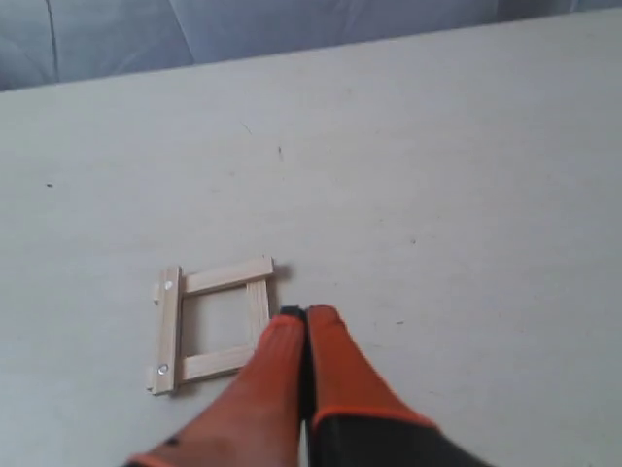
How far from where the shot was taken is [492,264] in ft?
1.346

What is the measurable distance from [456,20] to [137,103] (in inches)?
19.01

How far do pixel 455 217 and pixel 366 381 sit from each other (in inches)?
15.15

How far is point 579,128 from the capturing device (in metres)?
0.489

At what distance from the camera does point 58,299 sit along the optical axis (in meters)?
0.453

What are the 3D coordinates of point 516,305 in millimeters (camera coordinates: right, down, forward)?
(165, 72, 385)

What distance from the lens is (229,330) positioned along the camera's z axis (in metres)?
0.407

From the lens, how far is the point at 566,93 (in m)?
0.523

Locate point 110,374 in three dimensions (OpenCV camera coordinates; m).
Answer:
(-0.165, 0.132, 0.399)

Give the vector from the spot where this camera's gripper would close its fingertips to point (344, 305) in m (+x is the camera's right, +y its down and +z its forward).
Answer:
(0.030, 0.045, 0.286)

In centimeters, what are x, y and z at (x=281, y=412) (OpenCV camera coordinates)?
(-0.4, 3.0, 7.2)

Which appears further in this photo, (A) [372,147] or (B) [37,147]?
(B) [37,147]

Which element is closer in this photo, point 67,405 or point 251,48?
point 67,405

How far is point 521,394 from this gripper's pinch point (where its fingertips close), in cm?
28.7

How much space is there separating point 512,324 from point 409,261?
95 millimetres

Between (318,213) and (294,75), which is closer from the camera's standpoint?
(318,213)

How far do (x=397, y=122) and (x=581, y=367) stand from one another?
0.299 meters

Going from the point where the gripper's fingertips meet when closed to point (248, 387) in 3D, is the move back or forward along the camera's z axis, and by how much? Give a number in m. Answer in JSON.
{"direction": "back", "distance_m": 0.041}

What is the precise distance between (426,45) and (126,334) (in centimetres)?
48.3

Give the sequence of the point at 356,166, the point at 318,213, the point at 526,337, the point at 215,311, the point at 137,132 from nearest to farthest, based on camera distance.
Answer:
the point at 526,337 → the point at 215,311 → the point at 318,213 → the point at 356,166 → the point at 137,132

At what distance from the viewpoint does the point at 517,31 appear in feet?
1.969

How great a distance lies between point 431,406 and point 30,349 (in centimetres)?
34.1

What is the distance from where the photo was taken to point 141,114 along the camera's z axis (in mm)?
609

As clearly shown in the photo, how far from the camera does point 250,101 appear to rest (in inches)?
23.34

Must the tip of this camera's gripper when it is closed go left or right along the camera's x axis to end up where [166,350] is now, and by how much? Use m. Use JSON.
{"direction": "left", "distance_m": 0.115}

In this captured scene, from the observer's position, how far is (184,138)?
1.866 feet

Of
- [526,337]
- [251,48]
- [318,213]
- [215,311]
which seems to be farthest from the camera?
[251,48]
